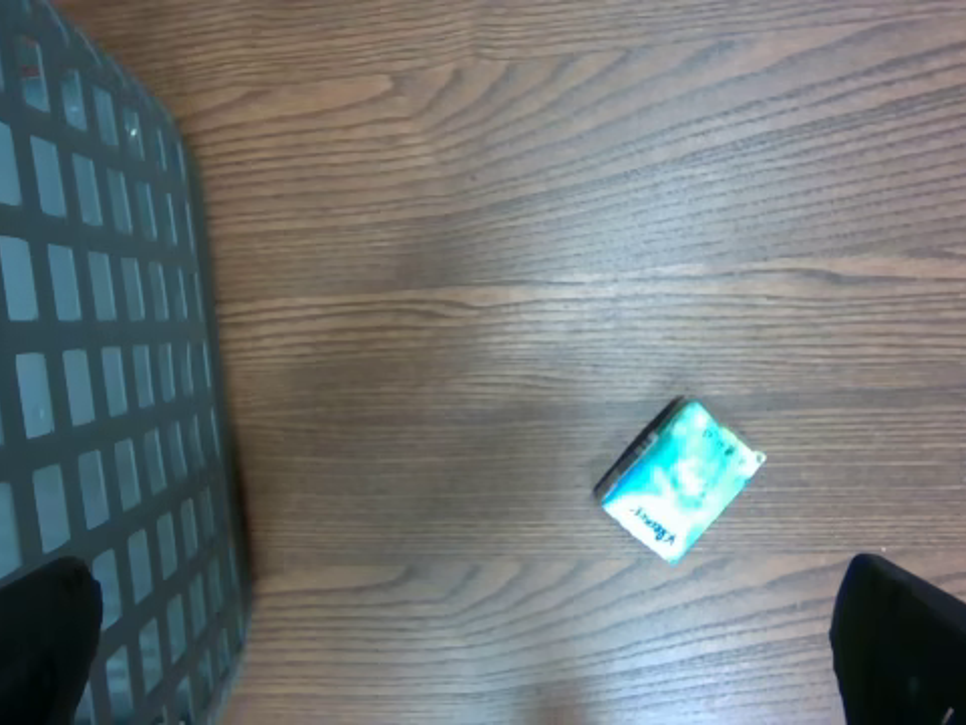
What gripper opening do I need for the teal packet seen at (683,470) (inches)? 2.8
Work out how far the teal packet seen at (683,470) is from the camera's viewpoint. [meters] 0.335
